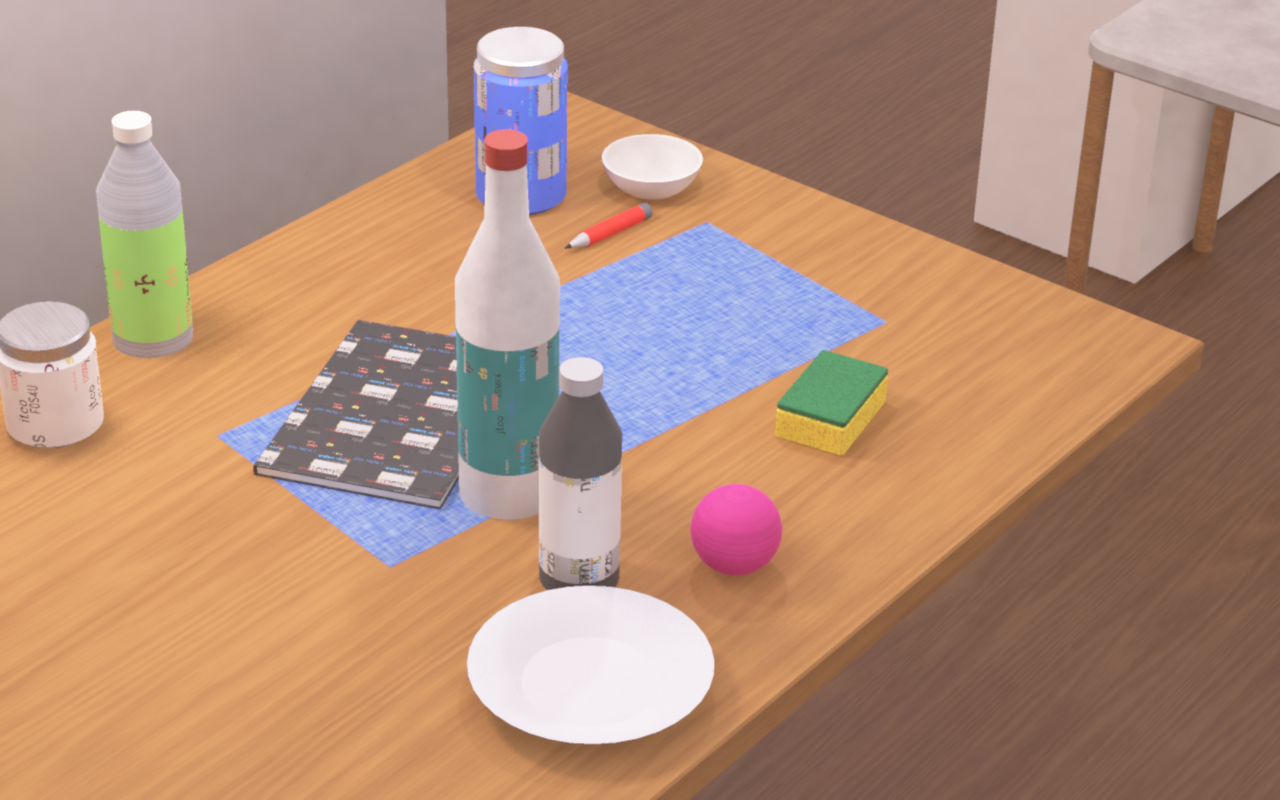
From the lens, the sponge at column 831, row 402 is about 2.01 metres away.
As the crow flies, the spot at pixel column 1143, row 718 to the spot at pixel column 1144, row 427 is 0.57 metres.
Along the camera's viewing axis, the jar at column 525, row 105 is 2.25 metres out.
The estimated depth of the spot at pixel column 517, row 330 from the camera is 1.84 metres.
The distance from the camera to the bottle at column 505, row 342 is 1.84 metres.
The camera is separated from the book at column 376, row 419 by 2.02 metres.
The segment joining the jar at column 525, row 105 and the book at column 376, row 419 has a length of 0.37 metres.
